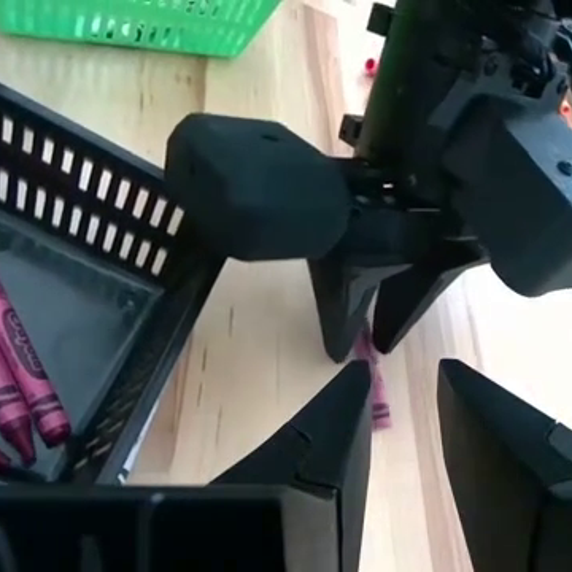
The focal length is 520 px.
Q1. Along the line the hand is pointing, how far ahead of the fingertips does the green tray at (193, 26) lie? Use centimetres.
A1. 21.6

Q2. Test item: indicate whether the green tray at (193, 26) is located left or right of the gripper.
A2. left

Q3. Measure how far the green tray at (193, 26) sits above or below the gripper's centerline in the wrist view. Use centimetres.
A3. up by 9.3

